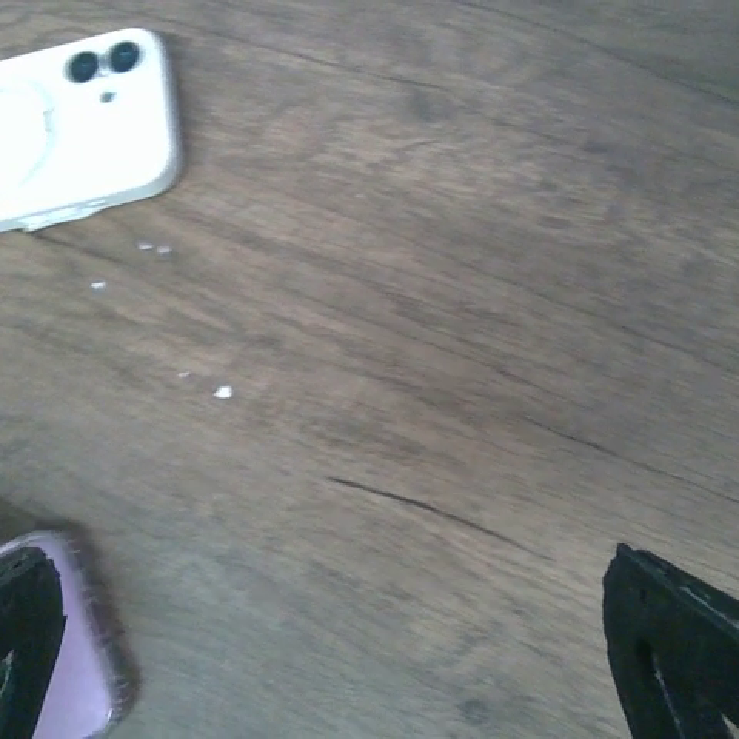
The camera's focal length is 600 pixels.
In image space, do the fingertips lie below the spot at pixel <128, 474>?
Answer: Yes.
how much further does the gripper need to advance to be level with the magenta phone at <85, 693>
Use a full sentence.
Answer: The remaining forward travel before the fingers are even with the magenta phone at <85, 693> is 6.4 centimetres.
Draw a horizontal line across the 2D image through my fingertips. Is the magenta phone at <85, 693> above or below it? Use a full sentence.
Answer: In the 2D image, the magenta phone at <85, 693> is below the fingertips.
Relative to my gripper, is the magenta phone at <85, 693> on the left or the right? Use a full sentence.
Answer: With respect to the fingers, the magenta phone at <85, 693> is located on the left.
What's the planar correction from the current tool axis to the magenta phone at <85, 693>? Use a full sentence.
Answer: The sideways and vertical offset from the gripper's axis to the magenta phone at <85, 693> is 8.4 centimetres left and 11.5 centimetres down.
